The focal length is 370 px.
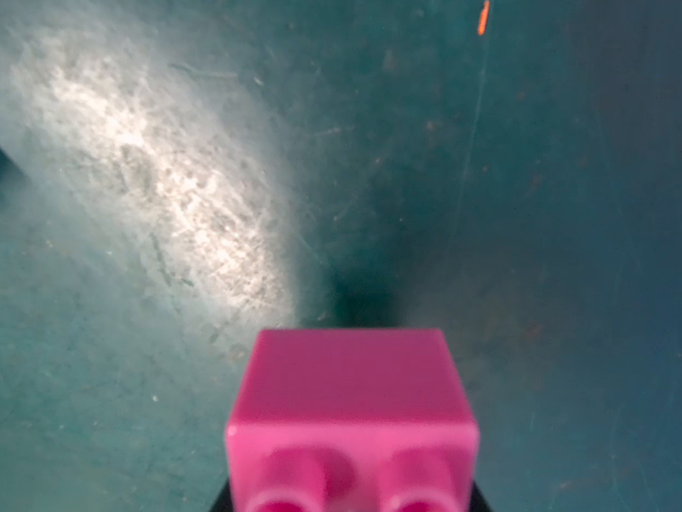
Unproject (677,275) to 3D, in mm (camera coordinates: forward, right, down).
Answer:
(105, 95, 5)

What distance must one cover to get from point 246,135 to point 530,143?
7.0 cm

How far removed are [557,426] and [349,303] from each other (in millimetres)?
83

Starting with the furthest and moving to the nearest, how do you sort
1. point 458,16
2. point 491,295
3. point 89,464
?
1. point 89,464
2. point 491,295
3. point 458,16

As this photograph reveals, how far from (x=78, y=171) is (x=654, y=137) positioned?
0.143 meters

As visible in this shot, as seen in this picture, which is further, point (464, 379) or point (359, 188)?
point (464, 379)

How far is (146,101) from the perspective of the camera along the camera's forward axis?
0.085 metres

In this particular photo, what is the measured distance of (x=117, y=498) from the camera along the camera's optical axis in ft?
0.457

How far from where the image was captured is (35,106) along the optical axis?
8.5 cm

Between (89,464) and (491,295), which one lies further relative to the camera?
(89,464)

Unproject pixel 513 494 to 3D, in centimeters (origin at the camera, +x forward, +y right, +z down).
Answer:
(13.9, 6.3, 8.1)

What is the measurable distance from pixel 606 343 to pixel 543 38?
3.33 inches

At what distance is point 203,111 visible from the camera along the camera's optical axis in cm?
8.6

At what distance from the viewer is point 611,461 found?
13.3cm

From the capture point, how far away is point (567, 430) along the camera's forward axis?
0.127m

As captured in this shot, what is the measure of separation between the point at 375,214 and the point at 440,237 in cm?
1.9

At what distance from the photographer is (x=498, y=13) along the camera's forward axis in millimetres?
79

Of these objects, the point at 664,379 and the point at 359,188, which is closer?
the point at 359,188

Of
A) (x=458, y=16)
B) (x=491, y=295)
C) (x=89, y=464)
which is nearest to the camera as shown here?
(x=458, y=16)

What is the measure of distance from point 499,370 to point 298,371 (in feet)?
0.244

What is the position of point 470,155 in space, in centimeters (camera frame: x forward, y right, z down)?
(9.1, 3.2, -2.3)

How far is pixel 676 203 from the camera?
9.6 cm

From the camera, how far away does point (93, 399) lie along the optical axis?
12.1 cm
